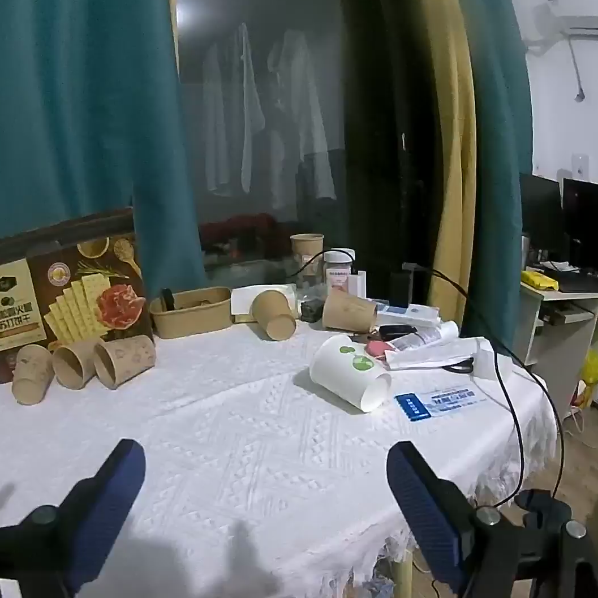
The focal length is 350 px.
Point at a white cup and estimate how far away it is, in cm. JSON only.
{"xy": [341, 365], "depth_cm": 39.6}
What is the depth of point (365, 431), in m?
0.37
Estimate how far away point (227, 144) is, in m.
1.15
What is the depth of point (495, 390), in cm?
39.5
